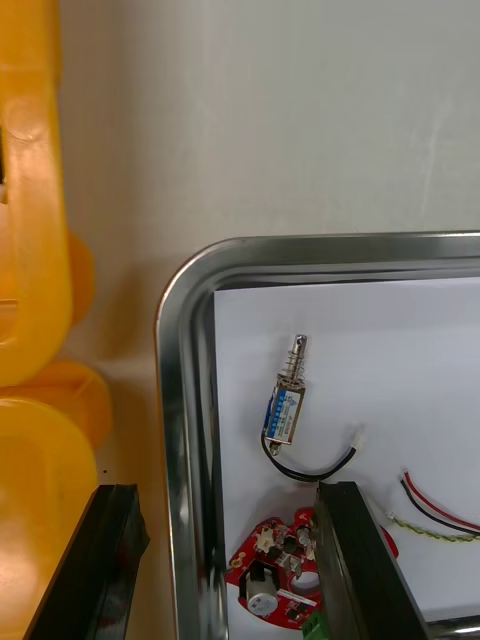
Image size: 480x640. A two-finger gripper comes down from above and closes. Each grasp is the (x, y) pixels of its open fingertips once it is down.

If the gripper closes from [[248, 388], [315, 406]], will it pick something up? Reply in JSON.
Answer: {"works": true}

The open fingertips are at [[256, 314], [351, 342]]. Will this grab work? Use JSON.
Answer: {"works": false, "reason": "misses"}

